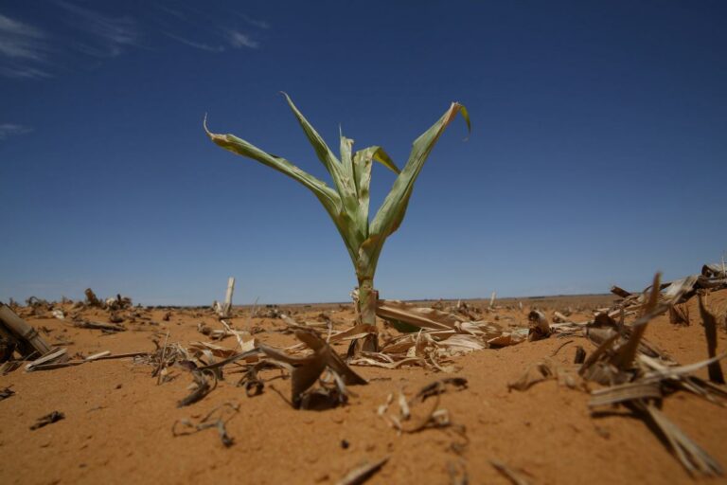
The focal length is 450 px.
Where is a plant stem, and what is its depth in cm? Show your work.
Location: (368, 311)
Edges: (365, 278), (370, 350)
Apparent size = √((370 - 365)² + (350 - 278)²) = 72 px
Physical size ≈ 9.2 cm
Depth = focal length · physical size / apparent size = 450 · 9.2 / 72 = 57.5 cm
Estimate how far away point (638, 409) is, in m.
0.30
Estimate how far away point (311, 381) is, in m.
0.37
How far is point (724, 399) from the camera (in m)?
0.31
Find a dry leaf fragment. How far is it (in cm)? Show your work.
Location: (313, 366)
Edges: (260, 350), (367, 383)
Apparent size = √((367 - 260)² + (383 - 350)²) = 112 px
Physical size ≈ 9.3 cm
Depth = focal length · physical size / apparent size = 450 · 9.3 / 112 = 37.4 cm
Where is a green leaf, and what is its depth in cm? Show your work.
Location: (406, 184)
Edges: (366, 258), (455, 102)
Apparent size = √((455 - 366)² + (258 - 102)²) = 180 px
Physical size ≈ 23.6 cm
Depth = focal length · physical size / apparent size = 450 · 23.6 / 180 = 59.0 cm
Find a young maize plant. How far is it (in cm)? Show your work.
Location: (354, 191)
Edges: (204, 121), (396, 229)
Apparent size = √((396 - 204)² + (229 - 121)²) = 220 px
Physical size ≈ 29.2 cm
Depth = focal length · physical size / apparent size = 450 · 29.2 / 220 = 59.7 cm
